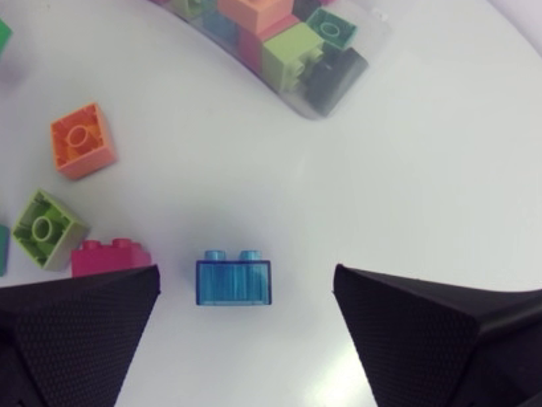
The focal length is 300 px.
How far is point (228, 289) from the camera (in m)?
0.12
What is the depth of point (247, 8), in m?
0.14
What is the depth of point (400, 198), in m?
0.17
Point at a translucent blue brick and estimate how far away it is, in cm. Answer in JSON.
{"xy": [235, 280], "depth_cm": 12.2}
